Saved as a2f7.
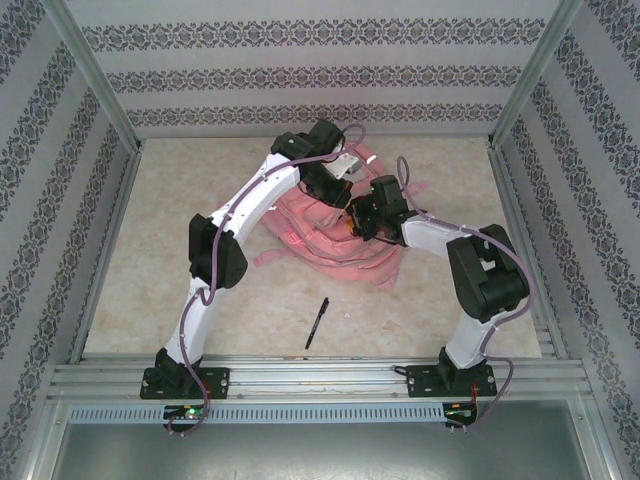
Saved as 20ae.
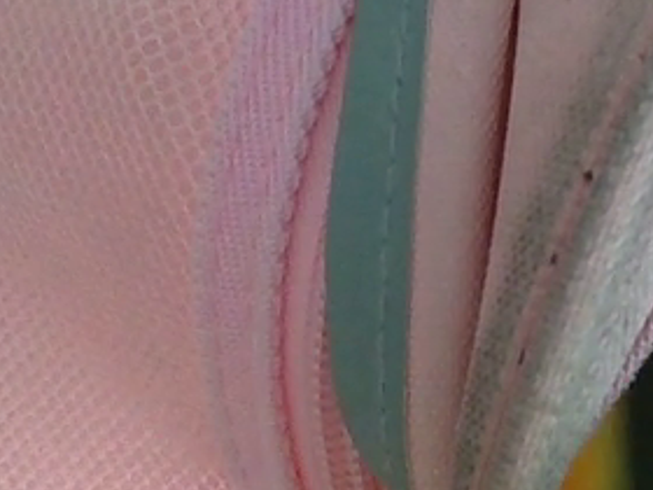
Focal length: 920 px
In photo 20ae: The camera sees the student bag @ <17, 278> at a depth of 17.0 cm.
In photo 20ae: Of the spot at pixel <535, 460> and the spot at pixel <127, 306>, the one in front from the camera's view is the spot at pixel <535, 460>.
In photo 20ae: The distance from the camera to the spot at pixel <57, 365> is 16.9 cm.
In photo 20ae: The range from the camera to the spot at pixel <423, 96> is 9.4 cm.
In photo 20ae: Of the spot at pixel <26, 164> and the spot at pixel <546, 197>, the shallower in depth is the spot at pixel <546, 197>.
